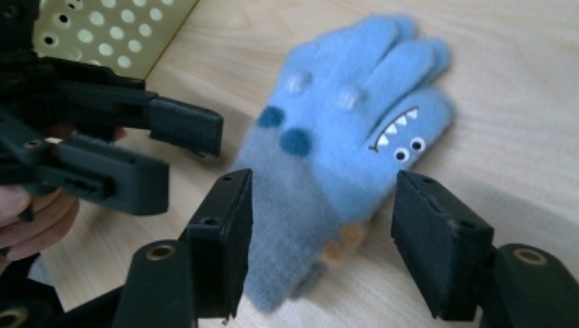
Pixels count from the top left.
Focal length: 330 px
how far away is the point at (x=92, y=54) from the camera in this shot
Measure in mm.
240 millimetres.
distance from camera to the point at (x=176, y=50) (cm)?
26.9 centimetres.
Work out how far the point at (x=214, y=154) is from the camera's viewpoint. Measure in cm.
18.0 centimetres.
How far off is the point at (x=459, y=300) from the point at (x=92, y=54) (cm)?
27.1 centimetres.
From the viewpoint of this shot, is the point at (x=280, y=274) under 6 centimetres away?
No.
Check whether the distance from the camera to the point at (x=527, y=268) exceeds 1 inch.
Yes.
